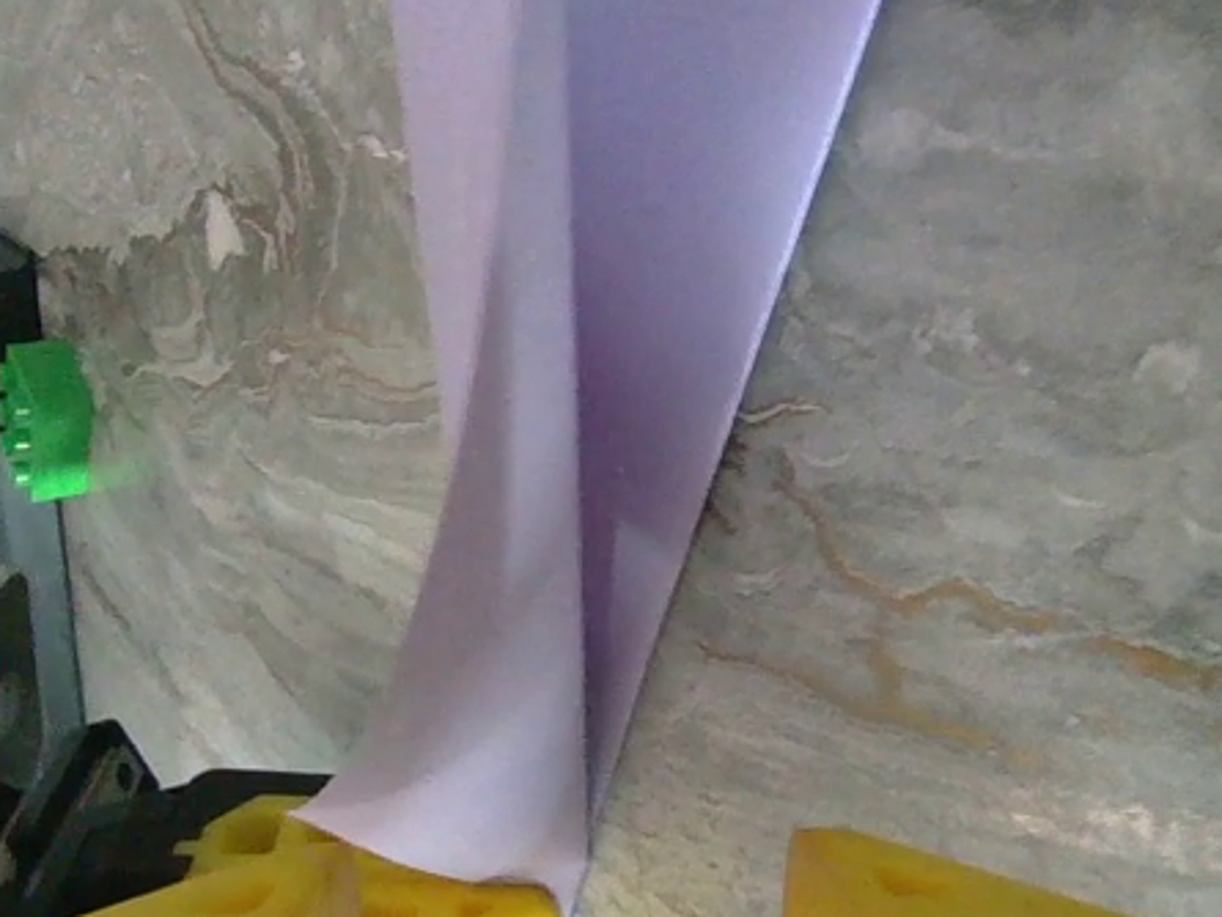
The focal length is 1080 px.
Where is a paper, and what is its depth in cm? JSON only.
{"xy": [627, 80], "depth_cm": 14.0}
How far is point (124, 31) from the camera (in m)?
0.280
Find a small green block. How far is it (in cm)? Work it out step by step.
Location: (42, 391)
Edge pixels: (43, 341), (43, 501)
Apparent size = 501 - 341 = 160 px
Physical size ≈ 5.7 cm
Distance from the camera = focal length * physical size / apparent size = 1080 * 5.7 / 160 = 38.5 cm
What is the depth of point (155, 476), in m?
0.327
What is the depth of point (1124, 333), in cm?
9.7
